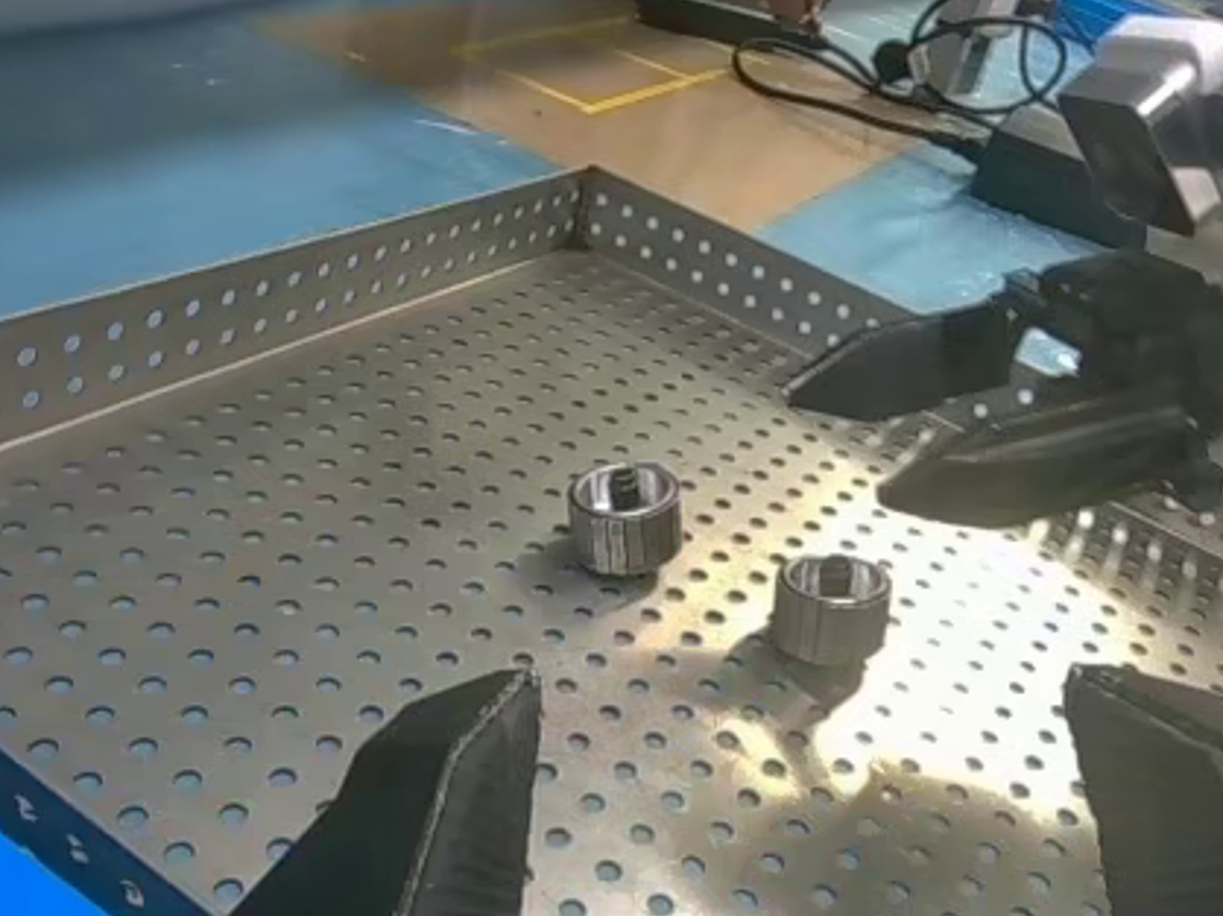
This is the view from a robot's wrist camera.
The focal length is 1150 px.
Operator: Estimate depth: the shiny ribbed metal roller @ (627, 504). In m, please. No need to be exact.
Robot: 0.34 meters
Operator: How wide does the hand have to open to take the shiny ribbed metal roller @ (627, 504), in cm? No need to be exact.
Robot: 3 centimeters
